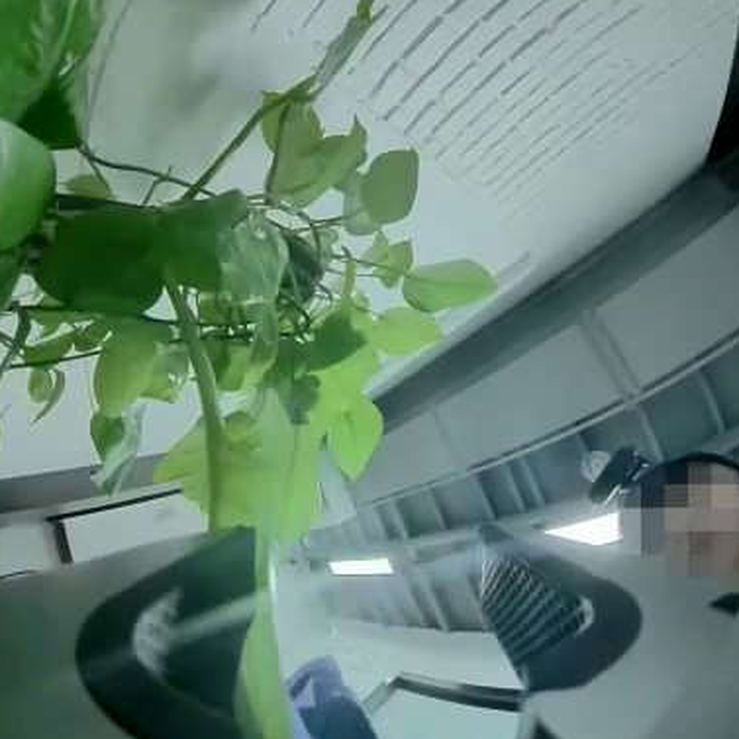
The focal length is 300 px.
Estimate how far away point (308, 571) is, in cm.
473.2
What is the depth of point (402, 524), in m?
3.253
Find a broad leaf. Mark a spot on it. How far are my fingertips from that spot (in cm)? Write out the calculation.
Where the fingertips would meet: pixel (391, 523), depth ≈ 11.0 cm
Broad leaf: pixel (357, 428), depth ≈ 51.6 cm
Ahead = object depth − fingertip depth = 51.6 − 11.0 = 40.6 cm
Right of the fingertips ≈ -3.2 cm
Down from the fingertips ≈ 1.9 cm
Straight-line distance = √(ahead² + right² + down²) = √(40.6² + (-3.2)² + 1.9²) = 40.8 cm
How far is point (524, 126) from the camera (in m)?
0.638
